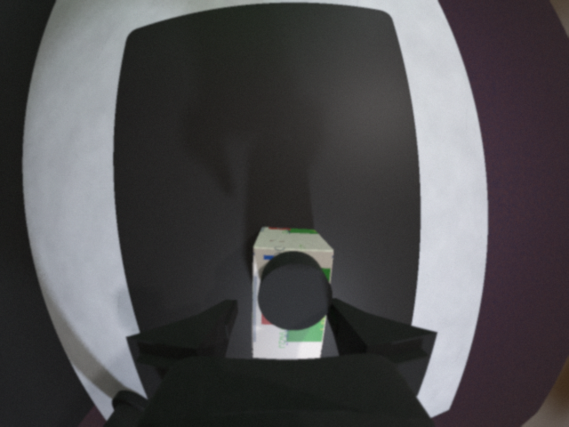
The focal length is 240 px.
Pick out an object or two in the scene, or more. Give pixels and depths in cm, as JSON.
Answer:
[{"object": "box", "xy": [264, 331], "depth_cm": 15.4}, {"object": "cylinder", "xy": [293, 291], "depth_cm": 12.3}]

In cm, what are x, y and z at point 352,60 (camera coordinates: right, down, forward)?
(7.3, -16.6, 22.0)

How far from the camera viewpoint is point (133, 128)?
220 mm

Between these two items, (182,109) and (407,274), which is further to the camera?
(407,274)

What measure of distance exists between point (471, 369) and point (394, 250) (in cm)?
215.4

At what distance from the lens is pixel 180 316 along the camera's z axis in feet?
0.79

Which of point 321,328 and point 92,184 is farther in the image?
point 92,184

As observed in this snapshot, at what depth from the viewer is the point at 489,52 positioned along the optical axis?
105.6cm

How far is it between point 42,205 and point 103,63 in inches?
8.50

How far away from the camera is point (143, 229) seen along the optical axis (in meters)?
0.23

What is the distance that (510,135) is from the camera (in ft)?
3.67

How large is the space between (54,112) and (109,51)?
120 mm

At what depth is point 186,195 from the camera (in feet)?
0.75

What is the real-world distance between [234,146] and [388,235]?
0.18 metres

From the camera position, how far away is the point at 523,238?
118.9 centimetres

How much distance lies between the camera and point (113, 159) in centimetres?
22.2

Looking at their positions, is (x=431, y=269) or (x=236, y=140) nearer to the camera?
(x=236, y=140)

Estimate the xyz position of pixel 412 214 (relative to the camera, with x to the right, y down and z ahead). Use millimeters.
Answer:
(138, 1, 237)
